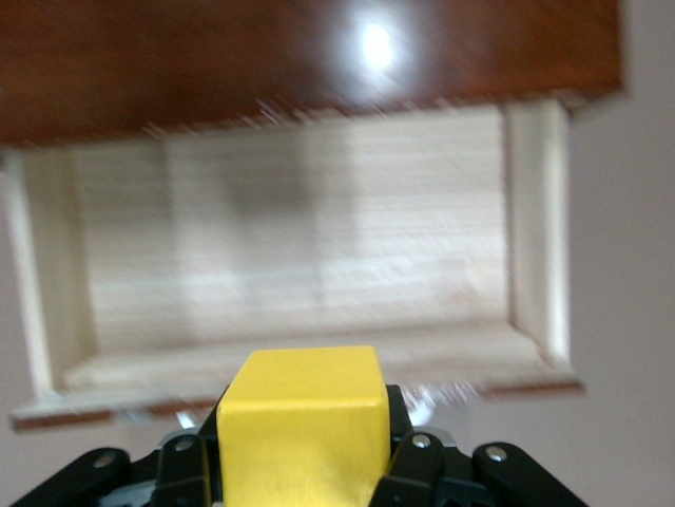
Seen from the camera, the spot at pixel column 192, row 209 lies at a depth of 11.2 inches.
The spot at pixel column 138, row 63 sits 7.6 inches from the camera.
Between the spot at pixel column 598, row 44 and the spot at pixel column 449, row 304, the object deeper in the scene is the spot at pixel column 449, row 304.
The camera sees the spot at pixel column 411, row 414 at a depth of 12.2 inches.
